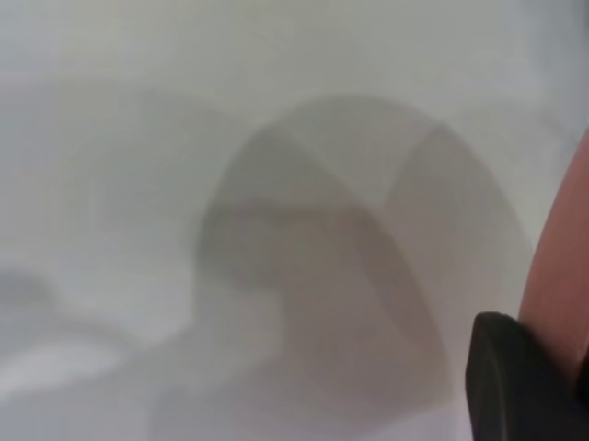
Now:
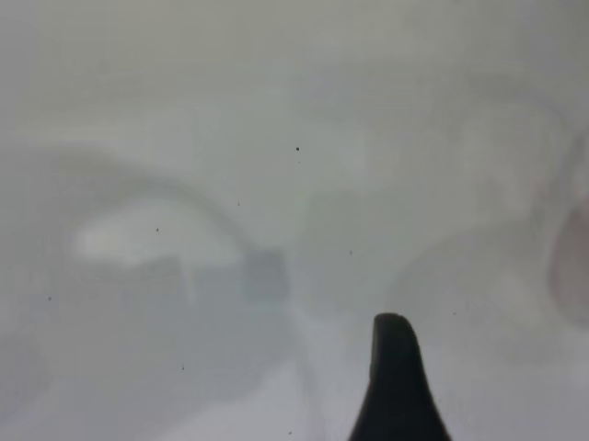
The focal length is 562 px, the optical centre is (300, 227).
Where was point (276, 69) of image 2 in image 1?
[266, 168]
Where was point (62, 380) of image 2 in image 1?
out of view
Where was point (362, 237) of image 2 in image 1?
[351, 371]
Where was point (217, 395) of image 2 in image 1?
out of view
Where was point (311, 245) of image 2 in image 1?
[293, 379]
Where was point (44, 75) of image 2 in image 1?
out of view
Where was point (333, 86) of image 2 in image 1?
[325, 194]
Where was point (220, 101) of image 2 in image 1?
[201, 196]
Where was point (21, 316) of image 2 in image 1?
out of view
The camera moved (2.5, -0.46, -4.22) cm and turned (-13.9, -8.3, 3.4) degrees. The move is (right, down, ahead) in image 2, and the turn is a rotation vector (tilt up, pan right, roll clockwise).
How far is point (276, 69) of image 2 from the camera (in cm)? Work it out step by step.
Match in image 1: (266, 168)
Lens distortion: small
With the camera's turn undone = (266, 168) rotated by (13.9, 8.3, -3.4) degrees = (340, 23)
Parallax in x = 340 - 276 = 64 px
Pixels from centre = 340 - 300 = 40 px
Depth = (focal length * move right - pixels from centre * move ahead) / parallax = (562 * 2.5 - 40 * (-4.22)) / 64 = (1405 - (-168.8)) / 64 = 1573.8 / 64 = 24.6 cm
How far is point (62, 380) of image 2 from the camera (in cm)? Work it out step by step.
Match in image 1: out of view, so can't triangulate
Depth: about 21.0 cm
